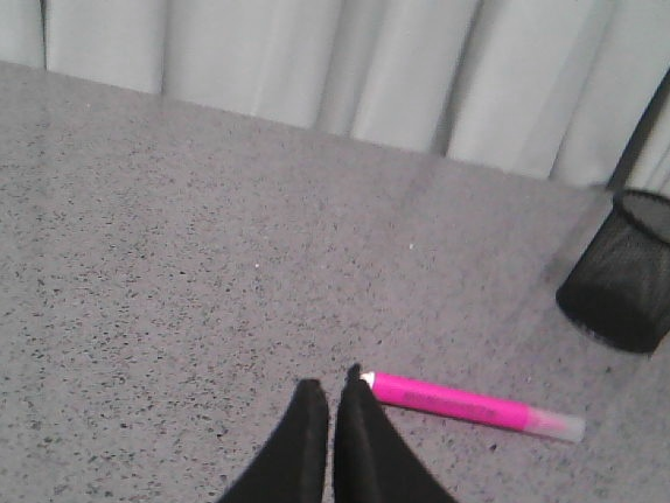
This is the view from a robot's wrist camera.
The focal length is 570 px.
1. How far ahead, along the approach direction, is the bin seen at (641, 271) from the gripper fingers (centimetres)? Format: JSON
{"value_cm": 26.8}
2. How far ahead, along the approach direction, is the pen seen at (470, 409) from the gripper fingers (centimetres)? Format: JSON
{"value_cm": 17.7}
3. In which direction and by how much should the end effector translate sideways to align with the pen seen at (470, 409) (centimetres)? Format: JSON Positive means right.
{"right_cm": 7.9}
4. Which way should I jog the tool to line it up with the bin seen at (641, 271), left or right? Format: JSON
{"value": "right"}
